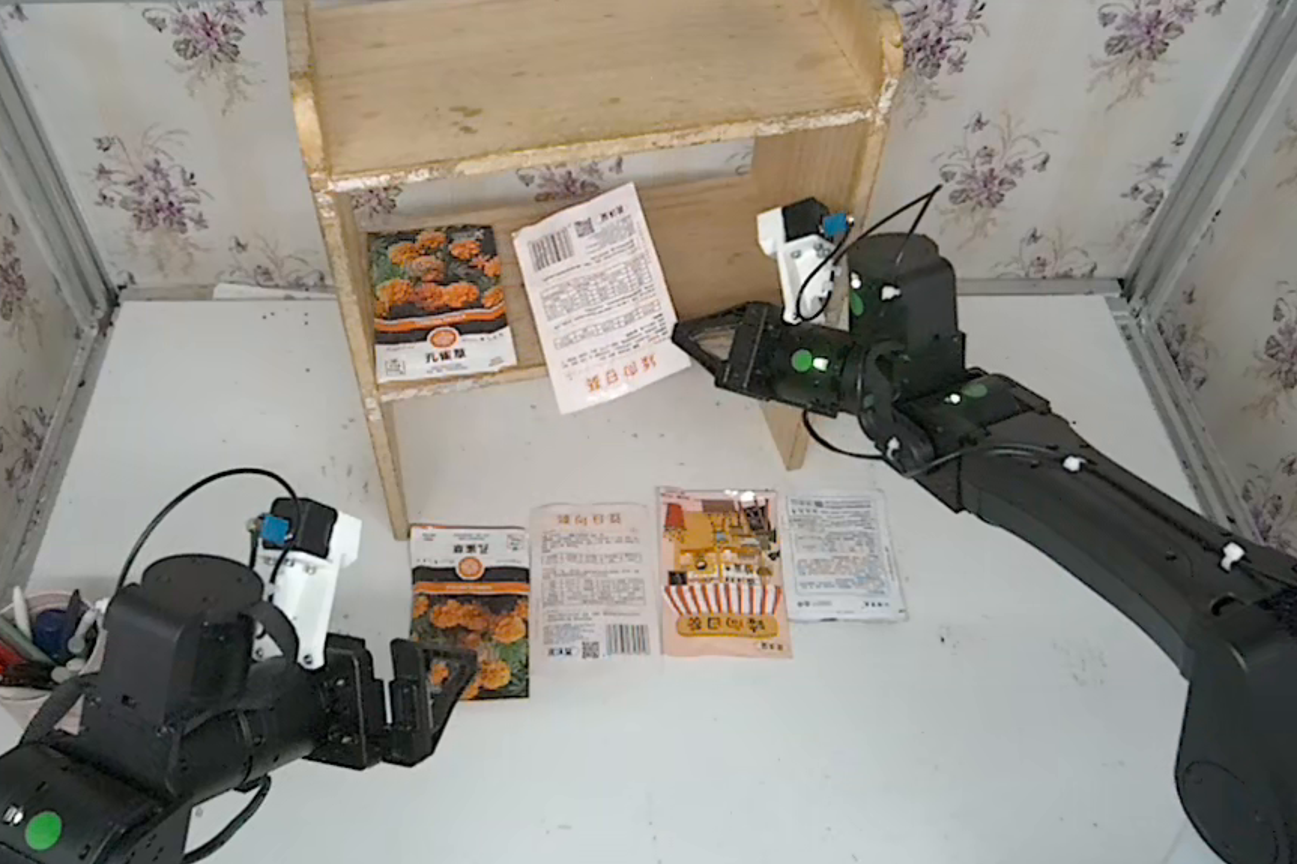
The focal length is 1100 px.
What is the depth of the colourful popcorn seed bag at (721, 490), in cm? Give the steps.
Edge pixels: (657, 489), (785, 490)
Physical size ~ 12.2 cm
Size in the image = sqrt((785 - 657)**2 + (490 - 489)**2) = 128 px
Distance from the camera = focal length * physical size / size in the image = 1100 * 12.2 / 128 = 104.8 cm
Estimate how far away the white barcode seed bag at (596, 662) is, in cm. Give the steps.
Edge pixels: (538, 664), (653, 661)
Physical size ~ 9.9 cm
Size in the image = sqrt((653 - 538)**2 + (664 - 661)**2) = 115 px
Distance from the camera = focal length * physical size / size in the image = 1100 * 9.9 / 115 = 94.7 cm
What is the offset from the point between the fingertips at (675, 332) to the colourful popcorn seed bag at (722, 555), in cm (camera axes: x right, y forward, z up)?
5.6, 15.9, -19.6
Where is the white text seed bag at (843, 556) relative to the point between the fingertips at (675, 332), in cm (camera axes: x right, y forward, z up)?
16.8, 15.8, -19.7
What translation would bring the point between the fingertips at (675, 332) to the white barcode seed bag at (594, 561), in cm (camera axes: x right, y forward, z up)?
-6.2, 15.7, -20.1
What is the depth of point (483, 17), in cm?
82.3
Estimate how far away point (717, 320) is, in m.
0.81
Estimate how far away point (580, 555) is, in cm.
101.1
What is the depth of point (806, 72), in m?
0.78
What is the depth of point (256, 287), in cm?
126.1
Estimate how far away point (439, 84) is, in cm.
76.6
